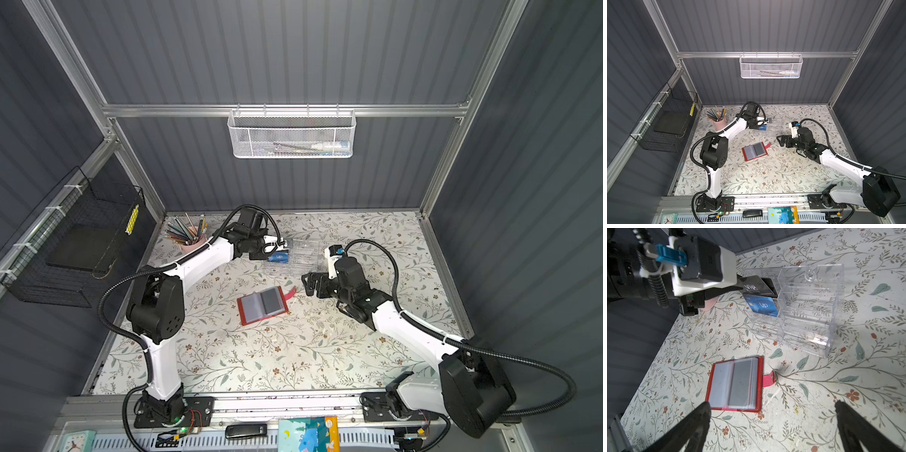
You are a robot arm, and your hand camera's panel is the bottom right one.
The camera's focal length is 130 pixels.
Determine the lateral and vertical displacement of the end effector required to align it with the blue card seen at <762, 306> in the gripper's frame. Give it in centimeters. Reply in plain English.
The gripper is lined up with the blue card seen at <762, 306> once it moves 2.8 cm to the left and 2.1 cm up.

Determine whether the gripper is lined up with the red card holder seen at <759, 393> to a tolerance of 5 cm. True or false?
False.

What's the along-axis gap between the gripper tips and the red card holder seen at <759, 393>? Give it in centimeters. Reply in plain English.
Along the tool axis, the red card holder seen at <759, 393> sits beyond the tool tip by 11.9 cm.

